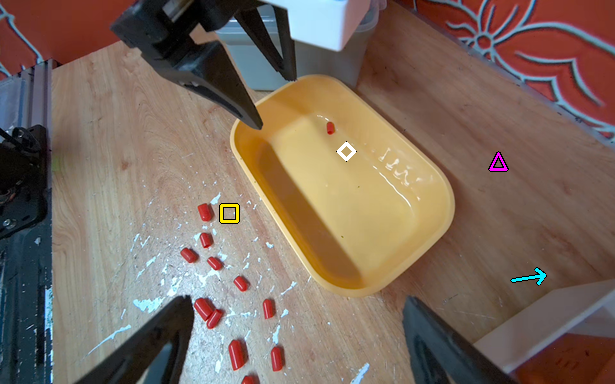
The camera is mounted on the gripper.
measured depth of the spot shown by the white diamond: 31.8 cm.
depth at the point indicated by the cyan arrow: 23.2 cm.
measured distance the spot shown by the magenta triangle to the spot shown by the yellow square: 37.4 cm.
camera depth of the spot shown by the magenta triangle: 29.2 cm.
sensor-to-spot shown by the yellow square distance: 29.8 cm.
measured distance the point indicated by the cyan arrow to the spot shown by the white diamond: 25.4 cm.
